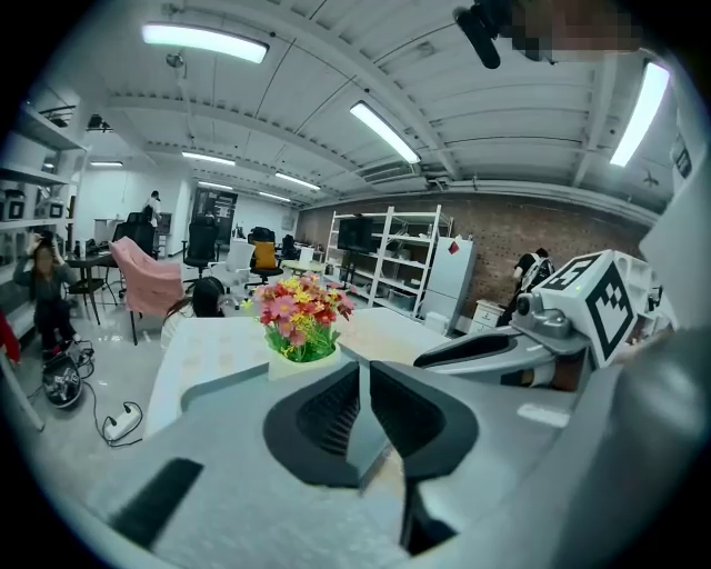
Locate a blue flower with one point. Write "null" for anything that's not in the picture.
null
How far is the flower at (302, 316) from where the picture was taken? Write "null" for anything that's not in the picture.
20 centimeters
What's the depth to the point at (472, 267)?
248 centimeters
